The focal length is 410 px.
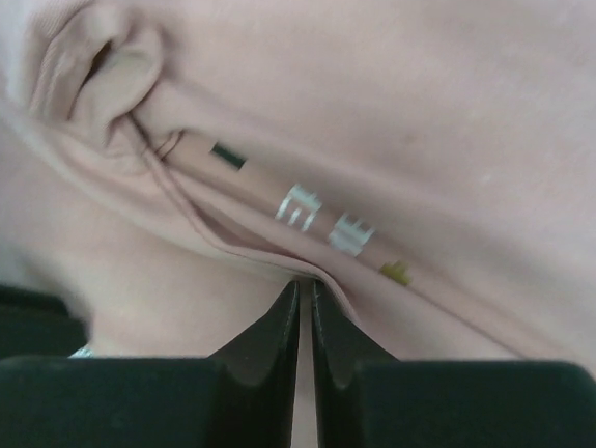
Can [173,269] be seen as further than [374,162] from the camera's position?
Yes

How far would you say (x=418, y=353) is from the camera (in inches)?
5.66

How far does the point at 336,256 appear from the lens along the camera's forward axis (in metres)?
0.15

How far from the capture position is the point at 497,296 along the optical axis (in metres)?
0.14

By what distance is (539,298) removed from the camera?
13.3 centimetres

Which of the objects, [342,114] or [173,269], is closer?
[342,114]

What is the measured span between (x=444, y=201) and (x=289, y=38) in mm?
78

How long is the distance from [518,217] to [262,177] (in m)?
0.09

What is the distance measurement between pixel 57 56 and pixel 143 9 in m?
0.04

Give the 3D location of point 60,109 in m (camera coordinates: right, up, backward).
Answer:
(-0.086, 0.041, -0.149)

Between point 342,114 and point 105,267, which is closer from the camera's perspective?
point 342,114

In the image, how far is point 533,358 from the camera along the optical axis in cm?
13.6

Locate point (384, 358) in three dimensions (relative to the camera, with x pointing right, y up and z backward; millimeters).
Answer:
(17, -26, -79)

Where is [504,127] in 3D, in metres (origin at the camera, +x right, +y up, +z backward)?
(0.068, 0.032, -0.133)

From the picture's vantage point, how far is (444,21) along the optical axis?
0.14 metres

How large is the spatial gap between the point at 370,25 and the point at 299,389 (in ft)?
0.39

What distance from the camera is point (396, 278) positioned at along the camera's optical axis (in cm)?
14.4

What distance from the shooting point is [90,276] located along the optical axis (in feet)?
0.57

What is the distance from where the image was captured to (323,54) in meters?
0.14

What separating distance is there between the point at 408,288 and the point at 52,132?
0.486 ft

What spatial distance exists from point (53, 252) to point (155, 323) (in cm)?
5.5
